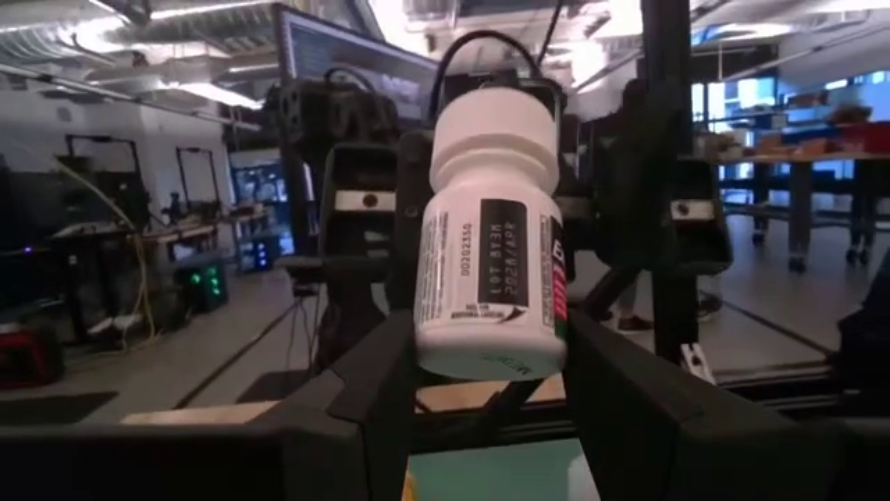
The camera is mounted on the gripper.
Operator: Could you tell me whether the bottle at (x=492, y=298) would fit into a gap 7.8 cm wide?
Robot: Yep
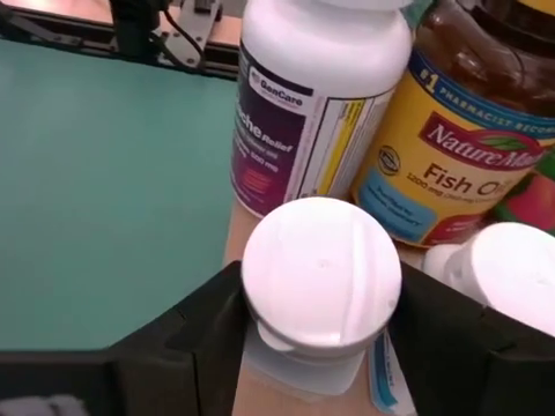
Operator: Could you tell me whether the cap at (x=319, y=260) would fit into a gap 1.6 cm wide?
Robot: Nope
